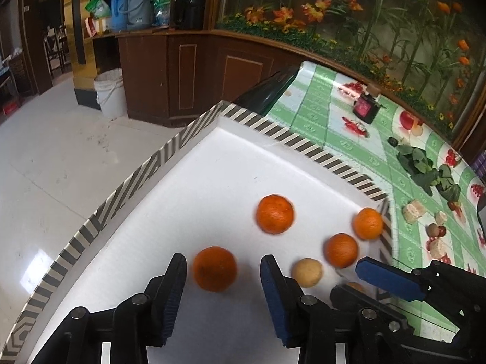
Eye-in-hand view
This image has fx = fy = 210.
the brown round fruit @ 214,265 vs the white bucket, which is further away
the white bucket

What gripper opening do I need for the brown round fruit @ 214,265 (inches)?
1.1 inches

